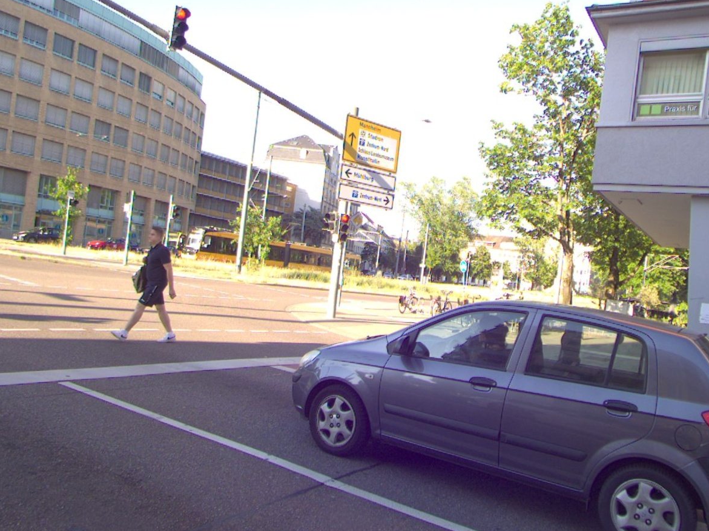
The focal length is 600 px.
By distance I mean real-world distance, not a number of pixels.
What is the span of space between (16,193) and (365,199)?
56.4m

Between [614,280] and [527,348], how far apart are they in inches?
1312

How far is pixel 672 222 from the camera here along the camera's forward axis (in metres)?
17.1

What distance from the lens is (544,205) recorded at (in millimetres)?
24908

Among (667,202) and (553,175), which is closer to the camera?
(667,202)

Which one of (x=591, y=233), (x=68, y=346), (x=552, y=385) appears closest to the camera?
(x=552, y=385)

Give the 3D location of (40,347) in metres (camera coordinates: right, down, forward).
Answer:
(-4.04, 1.02, 8.03)

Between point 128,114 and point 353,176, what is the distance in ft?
206

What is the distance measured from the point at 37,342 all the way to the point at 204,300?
10.3 m

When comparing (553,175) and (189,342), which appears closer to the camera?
(189,342)

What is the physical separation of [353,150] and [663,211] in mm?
8887

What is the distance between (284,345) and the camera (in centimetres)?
1156

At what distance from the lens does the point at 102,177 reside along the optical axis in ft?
231

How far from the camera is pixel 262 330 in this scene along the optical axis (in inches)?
522

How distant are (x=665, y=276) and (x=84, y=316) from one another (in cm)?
7071

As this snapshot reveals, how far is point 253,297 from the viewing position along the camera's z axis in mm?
22614

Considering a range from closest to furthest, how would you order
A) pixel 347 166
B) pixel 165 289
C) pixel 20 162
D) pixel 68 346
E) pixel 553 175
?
pixel 68 346, pixel 165 289, pixel 347 166, pixel 553 175, pixel 20 162

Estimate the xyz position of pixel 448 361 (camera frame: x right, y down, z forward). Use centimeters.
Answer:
(76, 75, 477)

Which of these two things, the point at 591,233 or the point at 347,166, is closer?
the point at 347,166

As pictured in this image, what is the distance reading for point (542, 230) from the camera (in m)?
26.5

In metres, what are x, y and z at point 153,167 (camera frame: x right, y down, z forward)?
(-25.21, -11.86, 77.92)

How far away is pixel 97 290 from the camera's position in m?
16.7

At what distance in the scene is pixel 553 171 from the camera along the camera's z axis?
86.6 feet
